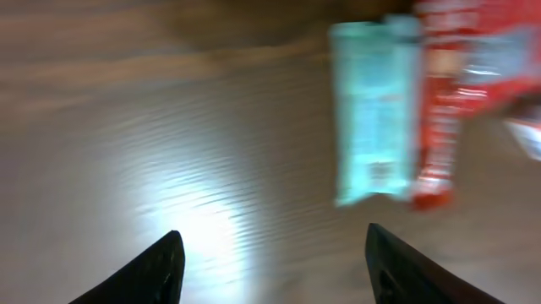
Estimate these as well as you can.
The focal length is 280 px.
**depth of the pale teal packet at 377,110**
The distance from the camera to the pale teal packet at 377,110 is 182mm.

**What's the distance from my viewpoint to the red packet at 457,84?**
The red packet at 457,84 appears at a camera distance of 172mm.

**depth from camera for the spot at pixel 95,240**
Looking through the camera, the spot at pixel 95,240 is about 198mm away.

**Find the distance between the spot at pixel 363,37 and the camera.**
The scene depth at the spot at pixel 363,37 is 170mm.

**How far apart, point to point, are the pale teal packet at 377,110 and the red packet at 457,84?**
The segment joining the pale teal packet at 377,110 and the red packet at 457,84 has a length of 50mm.

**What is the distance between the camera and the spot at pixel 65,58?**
Measured from the camera, the spot at pixel 65,58 is 157mm away.

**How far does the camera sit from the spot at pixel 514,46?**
The depth of the spot at pixel 514,46 is 169mm.

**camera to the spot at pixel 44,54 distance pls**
From the viewpoint of this photo, the spot at pixel 44,54 is 155mm away.

